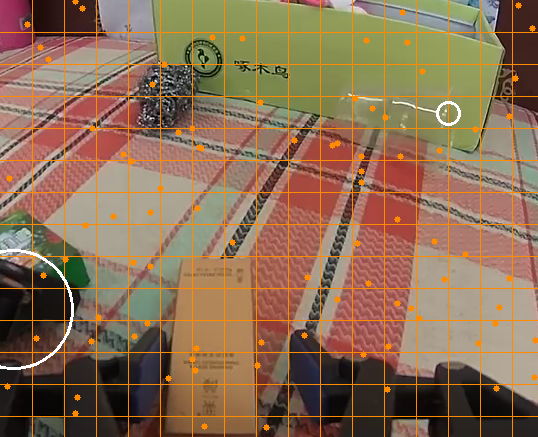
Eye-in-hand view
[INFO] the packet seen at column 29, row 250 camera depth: 18.9 cm
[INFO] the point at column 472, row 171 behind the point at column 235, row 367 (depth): 17.5 cm
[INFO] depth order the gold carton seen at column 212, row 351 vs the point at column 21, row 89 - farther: the point at column 21, row 89
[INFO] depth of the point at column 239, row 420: 11.3 cm
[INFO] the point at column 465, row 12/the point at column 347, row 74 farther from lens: the point at column 465, row 12
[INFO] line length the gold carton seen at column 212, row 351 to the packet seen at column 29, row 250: 11.6 cm
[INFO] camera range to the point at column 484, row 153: 32.3 cm
